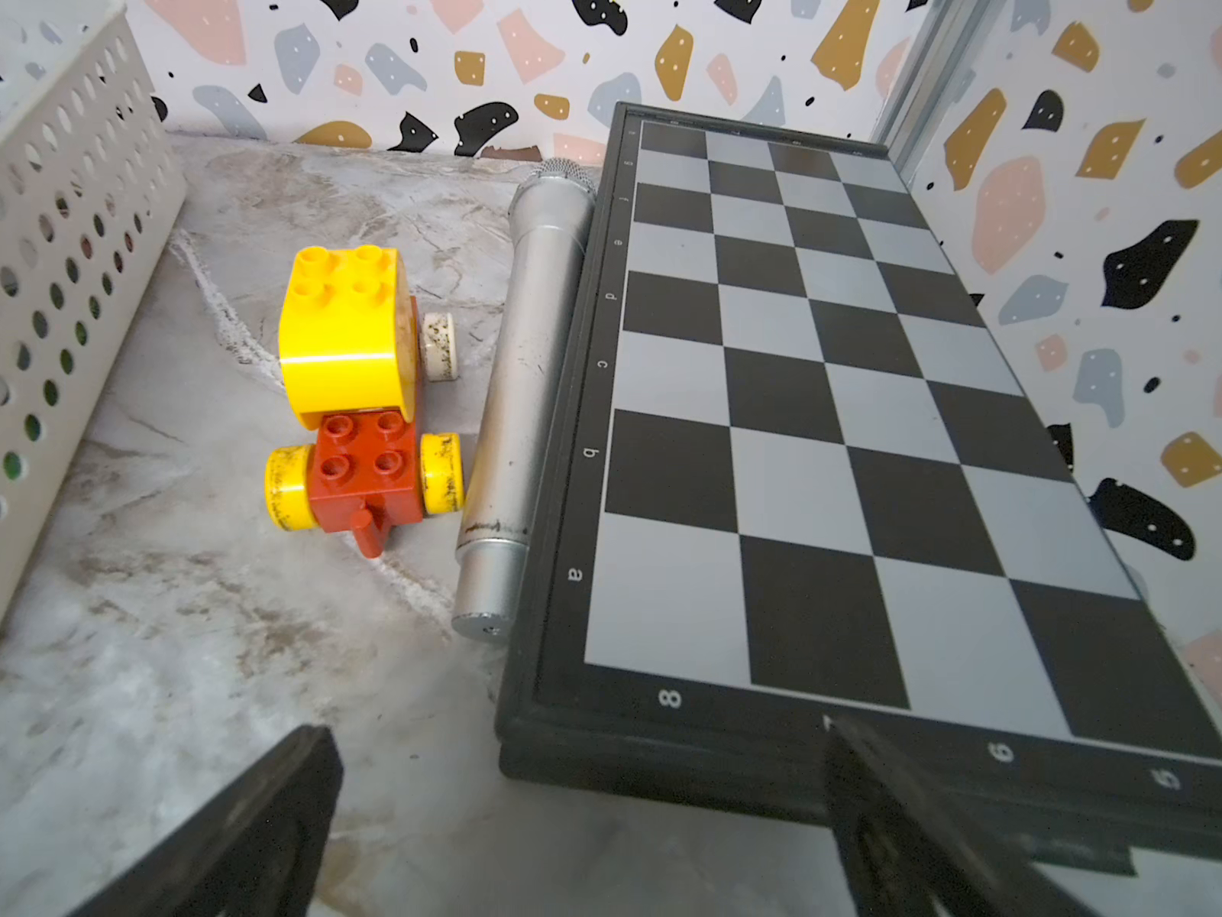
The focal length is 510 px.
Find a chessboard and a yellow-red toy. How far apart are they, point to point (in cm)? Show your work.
Chessboard: at (819, 539), depth ≈ 15.1 cm
Yellow-red toy: at (376, 475), depth ≈ 16.4 cm
Difference in the image plane ≈ 13.7 cm
Depth difference = 16.4 - 15.1 = 1.3 cm
Straight-line distance = √(difference in the image plane² + depth difference²) = √(13.7² + 1.3²) = 13.8 cm
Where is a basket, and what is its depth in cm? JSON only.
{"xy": [4, 278], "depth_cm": 16.2}
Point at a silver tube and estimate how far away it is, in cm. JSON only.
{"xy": [554, 196], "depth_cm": 24.9}
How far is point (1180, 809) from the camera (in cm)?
11.8
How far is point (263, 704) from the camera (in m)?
0.148
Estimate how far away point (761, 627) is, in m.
0.133
